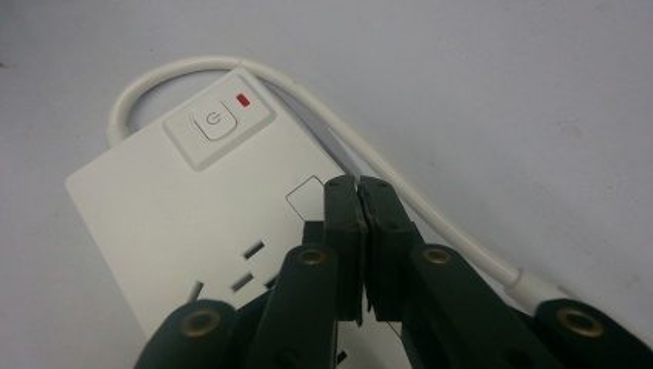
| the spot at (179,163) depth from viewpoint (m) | 0.125 |
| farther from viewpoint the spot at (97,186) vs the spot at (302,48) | spot at (302,48) |
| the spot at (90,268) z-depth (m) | 0.137 |
